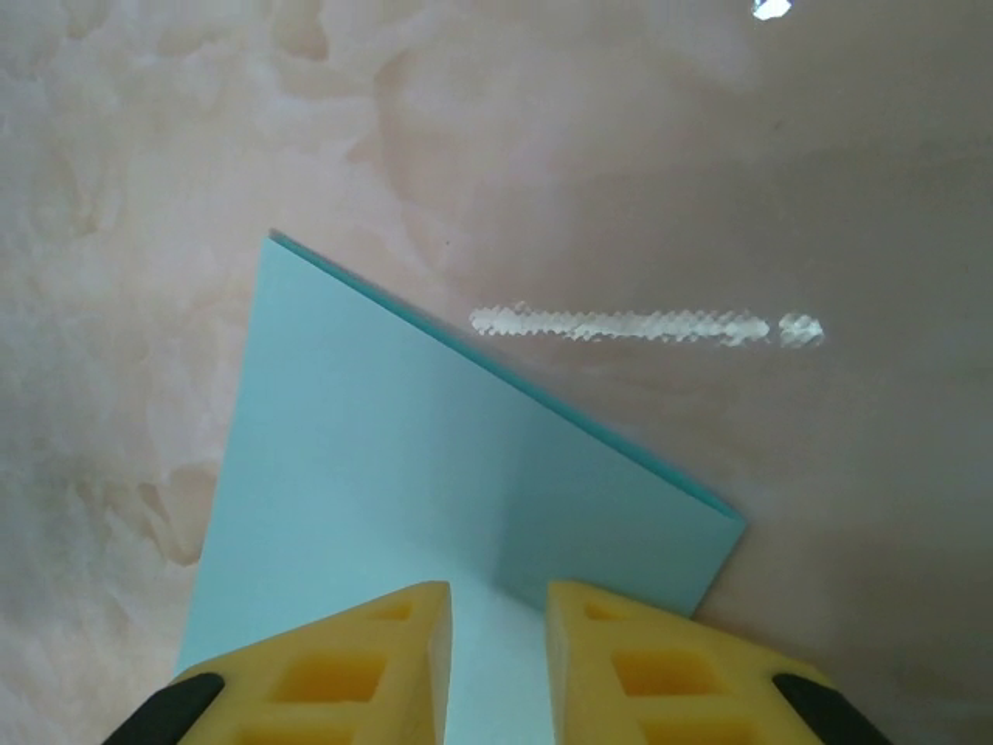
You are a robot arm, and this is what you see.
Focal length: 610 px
(1) How far must the arm move sideways so the gripper is aligned with the paper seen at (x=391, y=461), in centimeters?
Solution: left by 1.9 centimetres
(2) Vertically, in the gripper's view, how far is the paper from the jaws' center line, in centimeters?
Solution: up by 1.2 centimetres
(3) Tell me the distance from the viewpoint to the paper.
[A] 17.5 centimetres [B] 10.8 centimetres
Solution: [B] 10.8 centimetres
